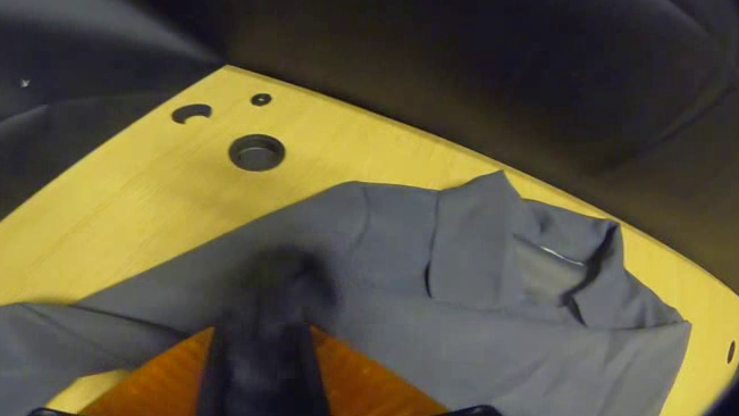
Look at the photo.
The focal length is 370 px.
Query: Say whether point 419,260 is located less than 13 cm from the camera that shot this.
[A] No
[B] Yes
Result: [A]
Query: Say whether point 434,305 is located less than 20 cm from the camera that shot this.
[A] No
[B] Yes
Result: [A]
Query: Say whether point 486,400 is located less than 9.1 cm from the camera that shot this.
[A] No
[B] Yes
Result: [A]
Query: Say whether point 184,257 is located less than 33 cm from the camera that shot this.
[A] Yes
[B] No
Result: [A]
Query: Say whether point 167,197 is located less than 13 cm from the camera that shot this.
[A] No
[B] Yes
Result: [A]
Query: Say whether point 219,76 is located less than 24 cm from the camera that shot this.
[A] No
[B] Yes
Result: [A]
